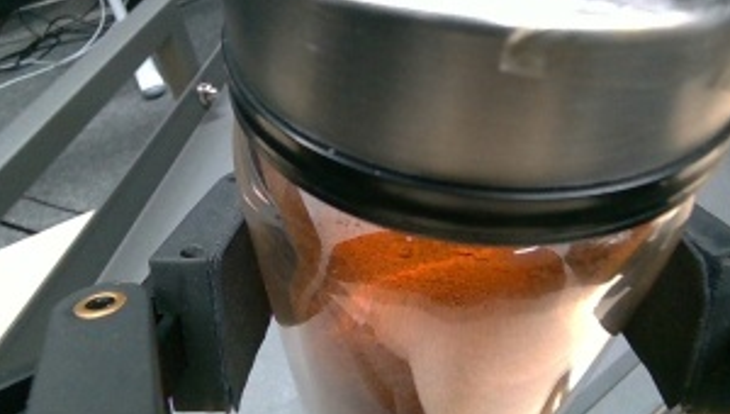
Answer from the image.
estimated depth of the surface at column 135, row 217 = 208 mm
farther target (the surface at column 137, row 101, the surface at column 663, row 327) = the surface at column 137, row 101
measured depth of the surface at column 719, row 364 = 74 mm
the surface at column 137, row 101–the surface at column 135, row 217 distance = 1397 mm
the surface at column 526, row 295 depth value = 61 mm
